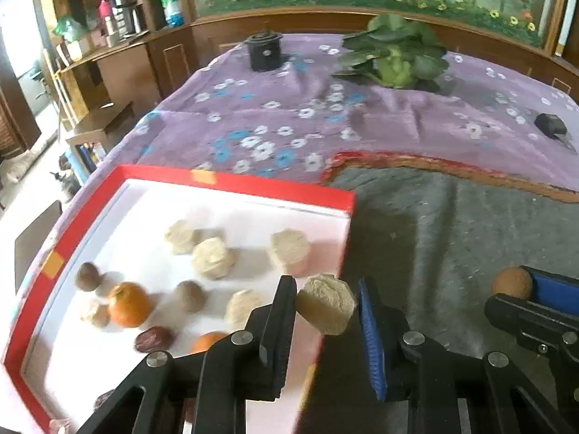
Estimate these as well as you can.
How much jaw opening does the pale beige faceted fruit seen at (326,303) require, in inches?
1.0 inches.

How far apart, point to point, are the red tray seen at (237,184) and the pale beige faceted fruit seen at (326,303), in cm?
15.4 centimeters.

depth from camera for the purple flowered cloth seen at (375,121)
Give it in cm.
32.8 centimeters.

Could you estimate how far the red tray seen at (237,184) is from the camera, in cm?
22.9 centimeters.

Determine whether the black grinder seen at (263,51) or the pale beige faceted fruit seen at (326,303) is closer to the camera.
The pale beige faceted fruit.

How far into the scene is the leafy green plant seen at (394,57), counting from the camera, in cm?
34.7 centimeters.

